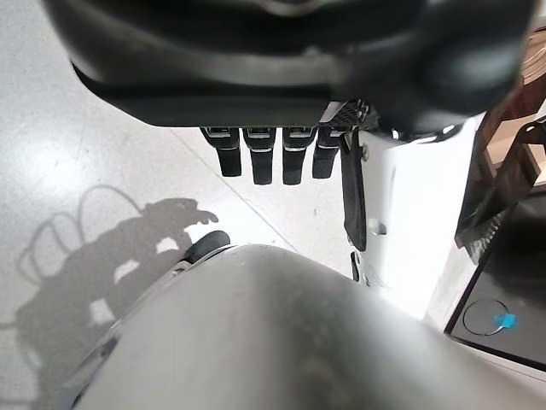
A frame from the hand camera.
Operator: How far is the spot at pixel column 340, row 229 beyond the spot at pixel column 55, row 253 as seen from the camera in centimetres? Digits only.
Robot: 20.4
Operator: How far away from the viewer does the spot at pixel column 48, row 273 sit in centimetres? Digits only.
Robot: 41.3
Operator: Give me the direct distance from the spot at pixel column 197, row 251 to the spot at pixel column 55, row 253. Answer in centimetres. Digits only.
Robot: 21.0
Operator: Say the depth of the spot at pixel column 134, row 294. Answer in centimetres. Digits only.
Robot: 45.6
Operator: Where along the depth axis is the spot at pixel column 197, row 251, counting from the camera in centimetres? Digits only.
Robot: 49.1
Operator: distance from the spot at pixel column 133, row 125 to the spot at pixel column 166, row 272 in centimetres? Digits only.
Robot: 26.0
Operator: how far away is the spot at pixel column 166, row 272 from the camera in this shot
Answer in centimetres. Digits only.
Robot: 47.9
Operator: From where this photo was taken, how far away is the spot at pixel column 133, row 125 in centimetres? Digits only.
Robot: 47.3
